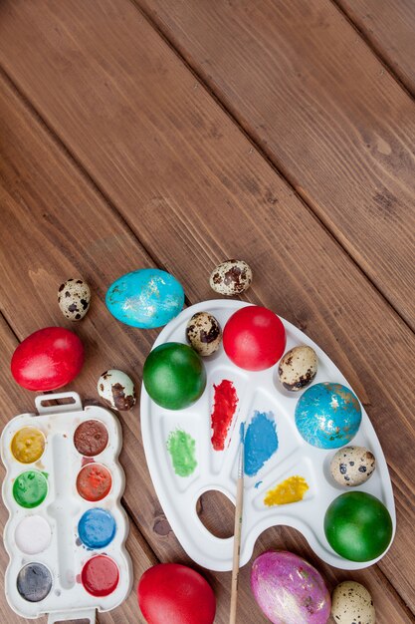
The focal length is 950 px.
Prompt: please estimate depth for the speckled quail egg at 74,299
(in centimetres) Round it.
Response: 72 centimetres

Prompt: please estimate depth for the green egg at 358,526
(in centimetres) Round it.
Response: 65 centimetres

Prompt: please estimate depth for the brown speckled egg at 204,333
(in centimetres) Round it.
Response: 70 centimetres

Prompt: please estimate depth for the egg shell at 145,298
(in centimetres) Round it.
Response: 69 centimetres

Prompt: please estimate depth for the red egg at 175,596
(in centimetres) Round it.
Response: 66 centimetres

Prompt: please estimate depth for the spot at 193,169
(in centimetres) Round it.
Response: 75 centimetres

